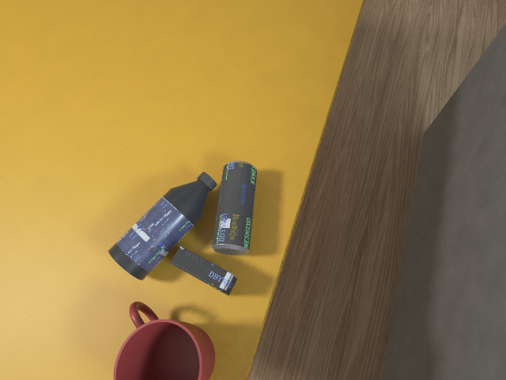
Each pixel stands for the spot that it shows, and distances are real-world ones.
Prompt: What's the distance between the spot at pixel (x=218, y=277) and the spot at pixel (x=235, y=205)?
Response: ~100 millimeters

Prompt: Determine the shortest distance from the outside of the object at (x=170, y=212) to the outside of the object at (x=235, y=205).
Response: ~6 millimeters

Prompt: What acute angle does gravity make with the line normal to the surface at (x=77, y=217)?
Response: ~0°

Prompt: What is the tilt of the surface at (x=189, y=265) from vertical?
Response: ~90°

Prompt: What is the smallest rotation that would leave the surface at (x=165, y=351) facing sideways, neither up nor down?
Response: ~90°

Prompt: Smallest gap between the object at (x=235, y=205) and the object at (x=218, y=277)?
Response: ~18 millimeters

